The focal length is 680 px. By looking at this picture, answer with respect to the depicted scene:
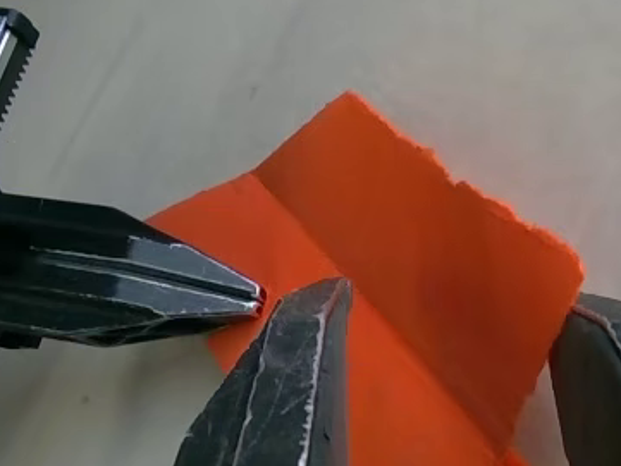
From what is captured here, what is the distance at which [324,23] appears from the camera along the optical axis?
190 mm

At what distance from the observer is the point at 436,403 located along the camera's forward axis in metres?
0.111

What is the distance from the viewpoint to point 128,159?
24.9 cm

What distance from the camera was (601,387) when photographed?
0.075 m

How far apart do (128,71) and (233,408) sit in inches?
8.82

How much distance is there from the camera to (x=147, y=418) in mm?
181

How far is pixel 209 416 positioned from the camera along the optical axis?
71 millimetres

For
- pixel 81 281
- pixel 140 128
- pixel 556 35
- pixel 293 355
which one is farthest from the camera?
pixel 140 128

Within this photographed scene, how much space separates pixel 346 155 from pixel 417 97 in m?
0.022

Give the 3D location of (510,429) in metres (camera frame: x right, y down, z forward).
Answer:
(0.031, 0.030, 0.101)

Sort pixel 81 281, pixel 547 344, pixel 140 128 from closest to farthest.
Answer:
pixel 547 344, pixel 81 281, pixel 140 128

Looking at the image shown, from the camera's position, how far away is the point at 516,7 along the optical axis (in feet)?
0.458

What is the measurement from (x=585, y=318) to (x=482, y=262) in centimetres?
3.1

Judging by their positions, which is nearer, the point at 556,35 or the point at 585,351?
the point at 585,351

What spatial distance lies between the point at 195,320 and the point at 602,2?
0.351 feet

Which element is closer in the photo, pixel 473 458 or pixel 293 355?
pixel 293 355

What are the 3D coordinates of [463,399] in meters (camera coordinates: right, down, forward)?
(0.025, 0.028, 0.109)

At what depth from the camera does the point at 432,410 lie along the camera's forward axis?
0.367ft

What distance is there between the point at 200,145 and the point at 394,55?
79mm

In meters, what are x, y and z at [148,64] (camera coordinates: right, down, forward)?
(-0.059, -0.063, 0.259)

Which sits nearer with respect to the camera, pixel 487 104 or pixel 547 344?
pixel 547 344

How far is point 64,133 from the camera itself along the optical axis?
0.299 metres

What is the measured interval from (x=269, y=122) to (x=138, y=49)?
3.95 inches
